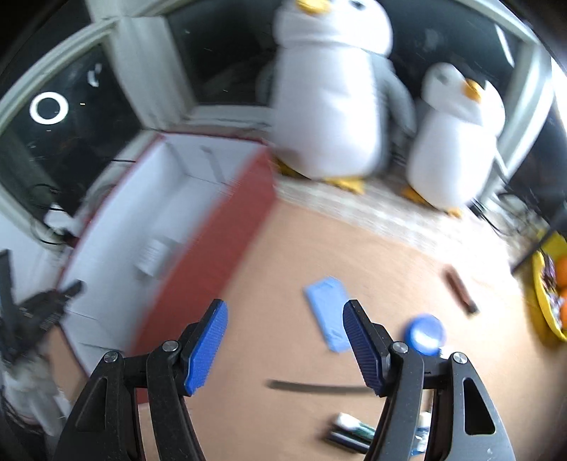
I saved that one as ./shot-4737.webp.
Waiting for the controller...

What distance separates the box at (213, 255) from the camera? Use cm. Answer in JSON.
{"value_cm": 19.5}
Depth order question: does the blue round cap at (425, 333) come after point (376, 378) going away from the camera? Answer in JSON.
{"value": true}
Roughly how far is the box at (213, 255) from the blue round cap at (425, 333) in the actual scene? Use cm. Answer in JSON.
{"value_cm": 23.1}
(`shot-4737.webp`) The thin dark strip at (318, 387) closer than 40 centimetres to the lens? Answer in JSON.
{"value": true}
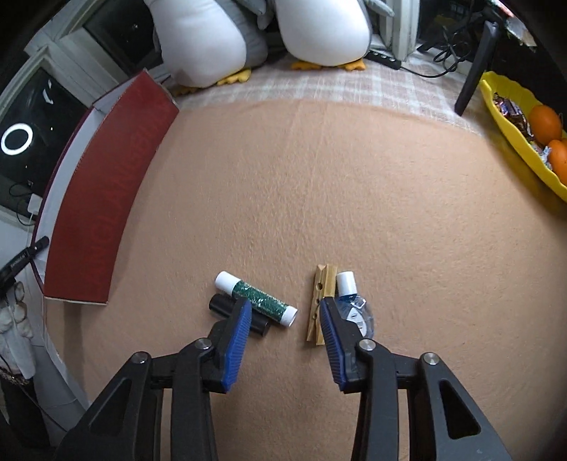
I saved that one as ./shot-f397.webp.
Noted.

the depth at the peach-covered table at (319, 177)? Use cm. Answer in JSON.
{"value_cm": 18.8}
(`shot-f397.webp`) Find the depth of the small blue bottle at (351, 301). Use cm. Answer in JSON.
{"value_cm": 14.7}
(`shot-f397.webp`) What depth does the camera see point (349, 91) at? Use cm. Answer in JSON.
{"value_cm": 20.8}
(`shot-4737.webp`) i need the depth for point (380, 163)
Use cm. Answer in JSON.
{"value_cm": 26.4}
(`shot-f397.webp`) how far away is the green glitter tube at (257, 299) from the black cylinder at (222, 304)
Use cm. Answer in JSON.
{"value_cm": 3.1}
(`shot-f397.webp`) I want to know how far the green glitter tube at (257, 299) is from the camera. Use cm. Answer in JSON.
{"value_cm": 16.1}
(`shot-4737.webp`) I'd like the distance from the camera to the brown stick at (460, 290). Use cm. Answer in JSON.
{"value_cm": 20.3}
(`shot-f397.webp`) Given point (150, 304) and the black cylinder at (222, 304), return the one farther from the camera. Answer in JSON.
{"value": "point (150, 304)"}
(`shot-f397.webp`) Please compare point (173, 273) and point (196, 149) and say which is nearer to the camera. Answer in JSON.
{"value": "point (173, 273)"}
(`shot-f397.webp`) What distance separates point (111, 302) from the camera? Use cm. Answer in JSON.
{"value_cm": 21.4}
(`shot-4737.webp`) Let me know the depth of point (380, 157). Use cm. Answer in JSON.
{"value_cm": 25.3}
